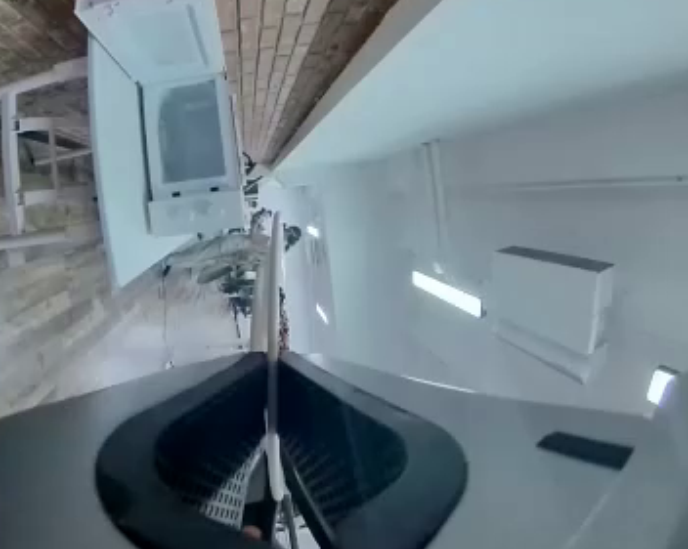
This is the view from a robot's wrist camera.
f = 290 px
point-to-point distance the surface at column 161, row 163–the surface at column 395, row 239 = 3409 mm
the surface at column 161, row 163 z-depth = 628 mm
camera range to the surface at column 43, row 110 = 613 mm
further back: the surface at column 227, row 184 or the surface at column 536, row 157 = The surface at column 536, row 157
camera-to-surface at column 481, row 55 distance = 707 mm
